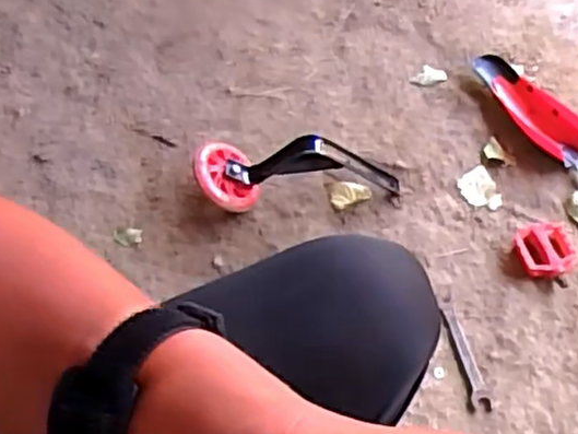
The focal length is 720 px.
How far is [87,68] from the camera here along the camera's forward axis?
121.6 cm

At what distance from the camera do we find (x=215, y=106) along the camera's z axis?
3.791 ft

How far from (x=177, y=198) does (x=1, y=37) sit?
1.523ft

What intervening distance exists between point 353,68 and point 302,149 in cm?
26.0

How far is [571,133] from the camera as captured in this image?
106.4 cm

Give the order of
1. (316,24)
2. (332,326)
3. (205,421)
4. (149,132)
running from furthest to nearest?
(316,24), (149,132), (332,326), (205,421)

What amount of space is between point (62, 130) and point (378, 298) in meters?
0.81

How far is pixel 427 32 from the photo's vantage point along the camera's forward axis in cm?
123.2

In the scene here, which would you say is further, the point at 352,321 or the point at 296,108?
the point at 296,108

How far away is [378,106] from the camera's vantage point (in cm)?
114.1

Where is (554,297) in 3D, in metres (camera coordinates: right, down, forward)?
(0.356, 0.108, 0.944)

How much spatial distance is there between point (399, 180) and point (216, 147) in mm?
272

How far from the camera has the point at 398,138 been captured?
1103 mm

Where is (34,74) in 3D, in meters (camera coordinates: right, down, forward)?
(-0.419, -0.237, 1.223)

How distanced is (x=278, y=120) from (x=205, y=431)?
3.018 feet

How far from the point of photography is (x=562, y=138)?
3.496ft

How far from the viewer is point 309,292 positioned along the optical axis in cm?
44.9

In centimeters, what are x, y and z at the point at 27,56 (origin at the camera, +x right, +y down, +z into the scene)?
(-43.8, -27.3, 124.7)

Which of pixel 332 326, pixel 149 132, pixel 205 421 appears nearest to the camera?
pixel 205 421

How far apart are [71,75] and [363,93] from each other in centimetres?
48.2

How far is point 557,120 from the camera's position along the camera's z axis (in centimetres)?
108.1

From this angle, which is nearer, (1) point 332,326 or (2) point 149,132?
(1) point 332,326
